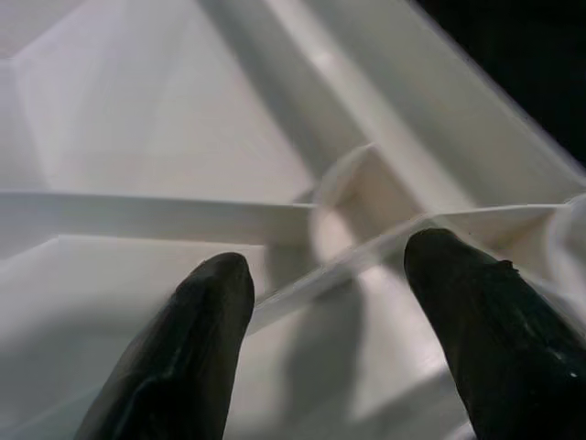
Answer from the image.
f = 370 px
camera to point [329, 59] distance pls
around 19.1 cm
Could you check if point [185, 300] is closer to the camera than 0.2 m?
yes
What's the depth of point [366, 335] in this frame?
around 12.3 cm
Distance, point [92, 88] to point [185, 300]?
around 15.9 cm
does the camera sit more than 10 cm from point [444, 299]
no
